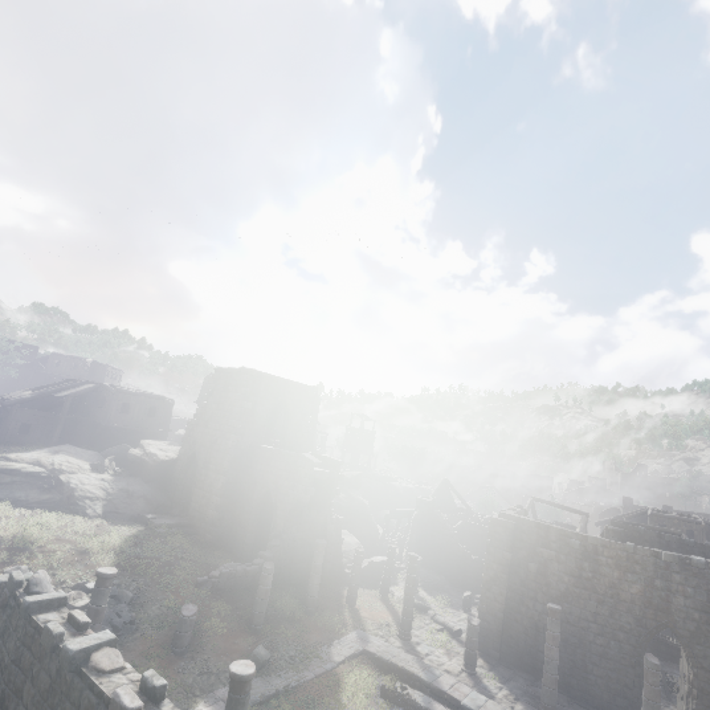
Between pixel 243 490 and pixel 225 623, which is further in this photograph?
pixel 243 490

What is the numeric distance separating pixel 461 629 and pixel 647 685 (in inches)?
368

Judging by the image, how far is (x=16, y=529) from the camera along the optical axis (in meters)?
19.2

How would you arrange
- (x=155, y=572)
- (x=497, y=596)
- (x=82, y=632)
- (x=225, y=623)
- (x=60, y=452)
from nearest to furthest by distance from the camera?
(x=82, y=632)
(x=225, y=623)
(x=155, y=572)
(x=497, y=596)
(x=60, y=452)

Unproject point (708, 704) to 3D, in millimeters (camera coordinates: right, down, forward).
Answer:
(13881, 13744, 16340)

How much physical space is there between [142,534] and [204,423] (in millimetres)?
7515

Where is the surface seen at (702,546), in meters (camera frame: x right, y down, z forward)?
(20.69, 11.44, 24.56)

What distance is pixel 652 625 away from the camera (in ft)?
58.9

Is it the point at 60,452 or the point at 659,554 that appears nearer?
the point at 659,554

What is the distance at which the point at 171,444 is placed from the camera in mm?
34224

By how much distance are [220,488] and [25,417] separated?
20.5 meters

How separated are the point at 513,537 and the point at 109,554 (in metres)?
19.6

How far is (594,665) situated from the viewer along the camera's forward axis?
61.7 feet

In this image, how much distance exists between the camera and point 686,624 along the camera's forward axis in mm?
17294

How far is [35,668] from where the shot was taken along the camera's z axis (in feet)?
29.2

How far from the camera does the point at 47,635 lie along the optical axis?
8750 millimetres

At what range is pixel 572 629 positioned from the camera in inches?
772

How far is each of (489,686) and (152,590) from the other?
1510 cm

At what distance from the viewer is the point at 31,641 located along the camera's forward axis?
9240 millimetres

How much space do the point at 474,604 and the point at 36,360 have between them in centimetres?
6793

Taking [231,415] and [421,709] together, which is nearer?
[421,709]

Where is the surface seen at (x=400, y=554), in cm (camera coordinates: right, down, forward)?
(430, 1855, 3947)

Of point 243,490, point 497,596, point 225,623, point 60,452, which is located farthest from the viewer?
point 60,452
